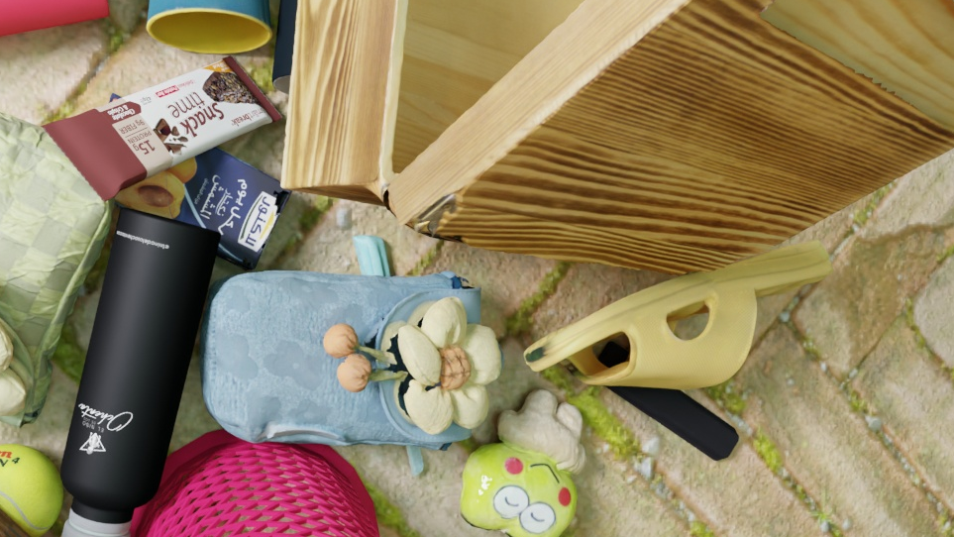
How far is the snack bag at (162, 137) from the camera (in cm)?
55.9
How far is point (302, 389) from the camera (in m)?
0.52
